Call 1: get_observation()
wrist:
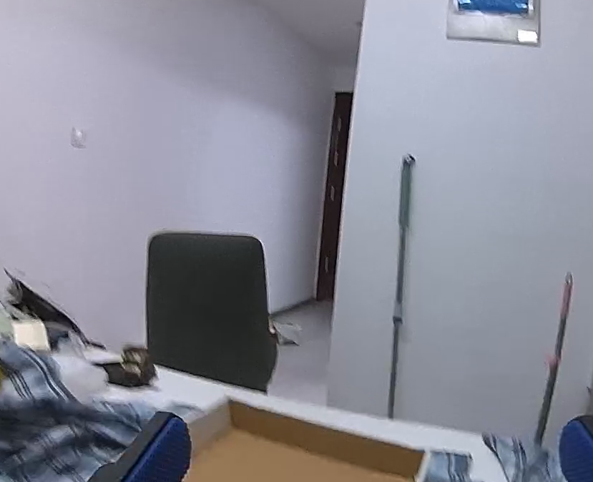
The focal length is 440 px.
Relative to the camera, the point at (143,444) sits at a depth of 0.09 m.
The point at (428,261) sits 1.42 m from the camera.
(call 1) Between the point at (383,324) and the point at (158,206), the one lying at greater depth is the point at (158,206).
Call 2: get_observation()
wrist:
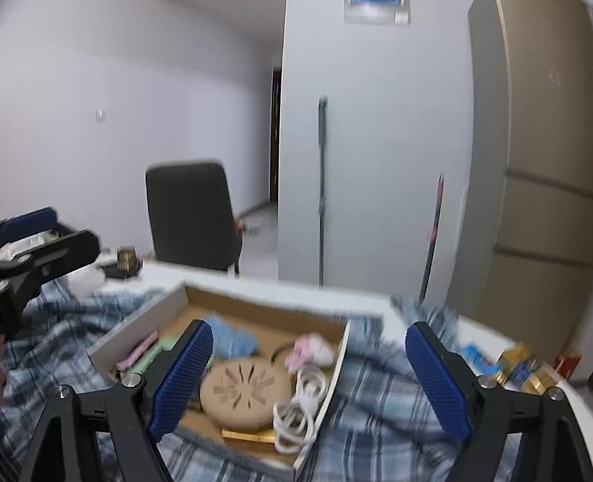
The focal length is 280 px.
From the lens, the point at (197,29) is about 2.03 m away.
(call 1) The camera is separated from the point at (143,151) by 2.29 m.
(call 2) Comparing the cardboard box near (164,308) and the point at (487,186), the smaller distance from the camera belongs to the cardboard box near (164,308).
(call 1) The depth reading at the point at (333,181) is 4.45 m.
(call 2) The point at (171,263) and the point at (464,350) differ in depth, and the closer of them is the point at (464,350).
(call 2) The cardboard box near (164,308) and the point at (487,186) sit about 1.04 m from each other.
